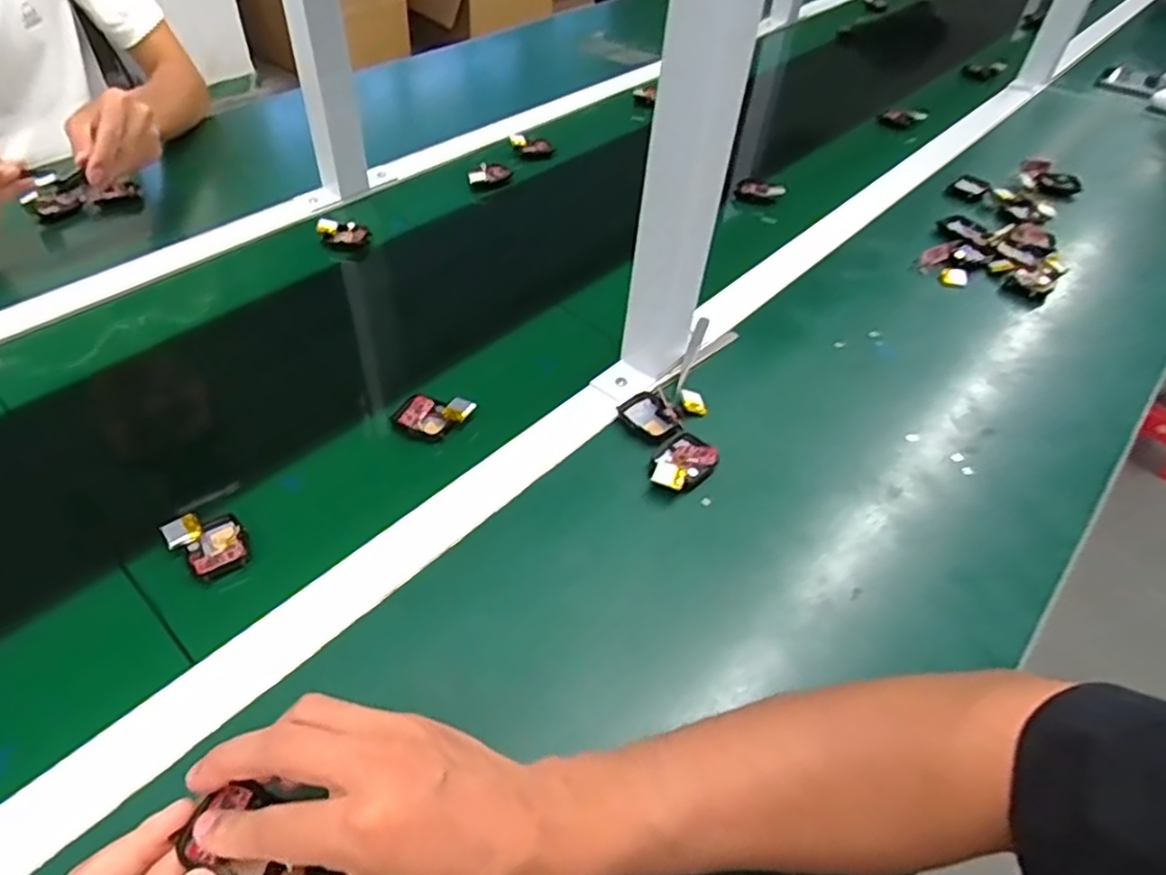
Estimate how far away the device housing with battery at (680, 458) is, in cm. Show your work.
Edge pixels: (695, 435), (665, 488)
Physical size: about 4.5 cm
Apparent size = sqrt((695 - 665)^2 + (488 - 435)^2) = 61 px
Focal length: about 690 px
Depth = focal length * physical size / apparent size = 690 * 4.5 / 61 = 50.9 cm
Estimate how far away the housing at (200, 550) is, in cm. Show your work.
Edge pixels: (163, 541), (248, 541)
Physical size: about 5.5 cm
Apparent size = 248 - 163 = 85 px
Depth = focal length * physical size / apparent size = 690 * 5.5 / 85 = 44.6 cm
